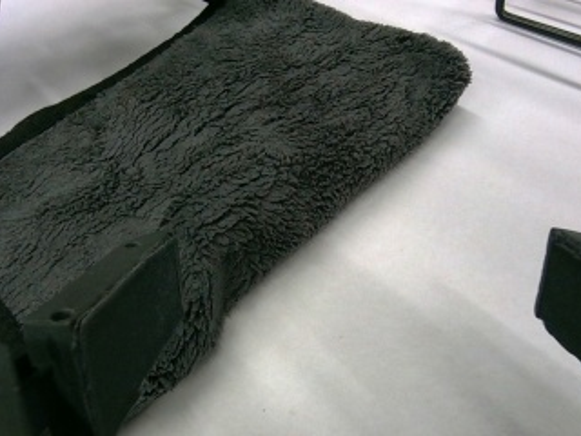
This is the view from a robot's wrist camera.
Between the point at column 463, row 373 and the point at column 280, row 138, which is at greater depth?
the point at column 280, row 138

How far does the point at column 456, row 411 sit from the point at column 75, row 244, in cm?
14.7 cm

Estimate the distance between the camera and the point at column 75, row 244. Give it in cm.
15.8 cm

Is the point at column 191, row 124 more in the foreground than the point at column 456, row 411? (Y/N)
N

For the point at column 540, row 333 and the point at column 88, row 91, whose distance to the camera is larger?
the point at column 88, row 91

Please estimate how far the point at column 463, row 373 lies from the point at column 540, row 333. Give it in cm.
2.7 cm

